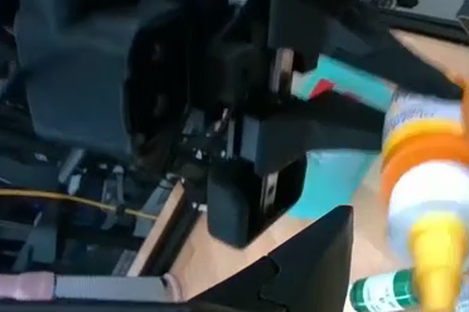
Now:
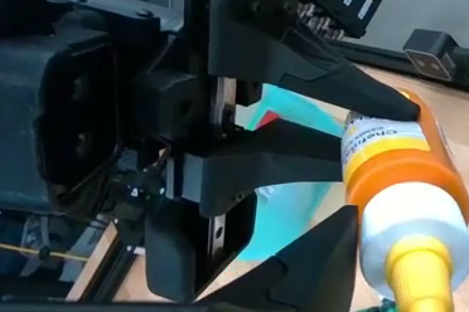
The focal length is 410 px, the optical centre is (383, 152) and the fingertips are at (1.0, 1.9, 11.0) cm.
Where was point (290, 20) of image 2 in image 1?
out of view
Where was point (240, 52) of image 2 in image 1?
[298, 25]
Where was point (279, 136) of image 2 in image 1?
[328, 107]
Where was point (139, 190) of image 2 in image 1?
[203, 152]
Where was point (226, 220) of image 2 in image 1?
[277, 180]
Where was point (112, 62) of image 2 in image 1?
[186, 32]
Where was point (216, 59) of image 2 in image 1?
[275, 31]
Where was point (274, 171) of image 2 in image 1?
[322, 138]
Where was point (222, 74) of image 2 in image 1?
[281, 45]
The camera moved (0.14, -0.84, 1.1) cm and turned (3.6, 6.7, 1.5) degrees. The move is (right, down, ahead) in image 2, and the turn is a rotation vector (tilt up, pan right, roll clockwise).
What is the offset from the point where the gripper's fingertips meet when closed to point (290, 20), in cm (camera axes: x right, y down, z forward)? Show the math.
Same point in image 1: out of view, so can't triangulate
Depth by eye ≈ 16.8 cm
Right of the camera = (x - centre x) × depth / focal length = (290 - 383) × 16.8 / 410 = -3.8 cm
Down from the camera = (y - centre y) × depth / focal length = (20 - 152) × 16.8 / 410 = -5.4 cm
From the fingertips = (right, down, depth) - fingertips = (-3.8, -5.4, 16.8) - (1.0, 1.9, 11.0) = (-4.8, -7.3, 5.8) cm
Between the fingers? no
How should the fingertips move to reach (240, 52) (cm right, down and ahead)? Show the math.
Same point in image 1: (298, 25)
Lens distortion: small
Corrected for the turn = (298, 25) rotated by (-3.6, -6.7, -1.5) degrees = (245, 52)
Shift in x = 245 - 240 = 5 px, too small to triangulate
Depth by eye ≈ 14.3 cm
Right of the camera = (x - centre x) × depth / focal length = (240 - 383) × 14.3 / 410 = -5.0 cm
Down from the camera = (y - centre y) × depth / focal length = (52 - 152) × 14.3 / 410 = -3.5 cm
From the fingertips = (right, down, depth) - fingertips = (-5.0, -3.5, 14.3) - (1.0, 1.9, 11.0) = (-6.0, -5.4, 3.3) cm
Between the fingers? no
